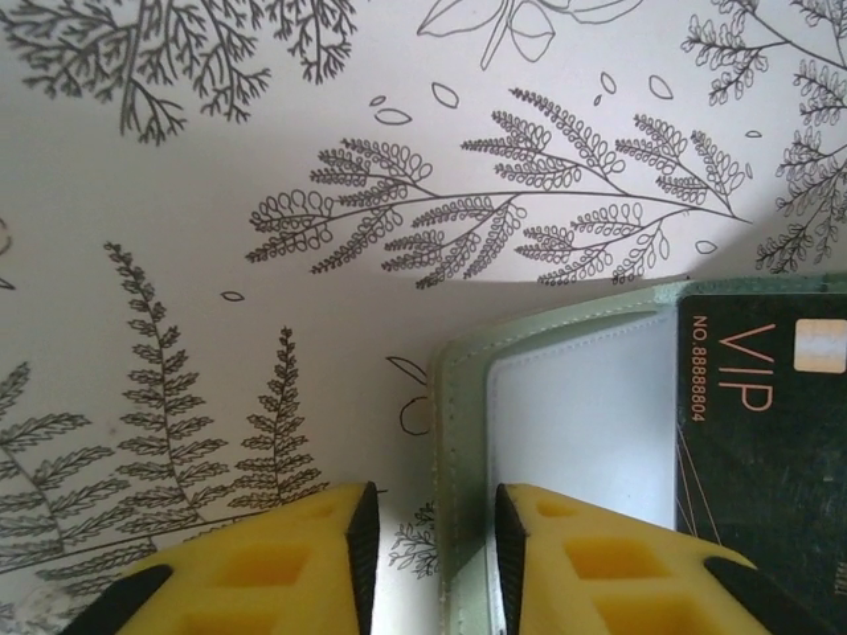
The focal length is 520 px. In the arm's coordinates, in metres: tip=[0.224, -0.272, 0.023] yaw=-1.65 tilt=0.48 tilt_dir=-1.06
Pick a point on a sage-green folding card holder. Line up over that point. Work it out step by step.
Sage-green folding card holder: pixel (553, 400)
Going straight down, the gripper lands at: (421, 486)
Offset right in the picture ≈ 0.028 m
Offset up in the picture ≈ 0.014 m
Picture right, in the arm's axes = (cos(yaw), sin(yaw)) = (cos(-1.65), sin(-1.65)) = (-0.079, -0.997)
Picture up, in the arm's axes = (-sin(yaw), cos(yaw)) = (0.997, -0.079)
Move = offset right × picture right + offset up × picture up = 0.028 × (-0.079, -0.997) + 0.014 × (0.997, -0.079) = (0.012, -0.029) m
New position = tip + move = (0.224, -0.272) + (0.012, -0.029) = (0.236, -0.301) m
Distance to move = √(0.012² + (-0.029)²) = 0.031 m
Lined up before the move (within 0.02 m)? 0.031 ≥ 0.02, so no
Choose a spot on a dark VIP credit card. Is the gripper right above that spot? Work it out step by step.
Dark VIP credit card: pixel (762, 357)
Going straight down, the gripper lands at: (421, 486)
Offset right in the picture ≈ 0.068 m
Offset up in the picture ≈ 0.022 m
Picture right, in the arm's axes = (cos(yaw), sin(yaw)) = (cos(-1.65), sin(-1.65)) = (-0.079, -0.997)
Picture up, in the arm's axes = (-sin(yaw), cos(yaw)) = (0.997, -0.079)
Move = offset right × picture right + offset up × picture up = 0.068 × (-0.079, -0.997) + 0.022 × (0.997, -0.079) = (0.017, -0.070) m
New position = tip + move = (0.224, -0.272) + (0.017, -0.070) = (0.241, -0.342) m
Distance to move = √(0.017² + (-0.070)²) = 0.072 m
Lined up (within 0.02 m)? 0.072 ≥ 0.02, so no
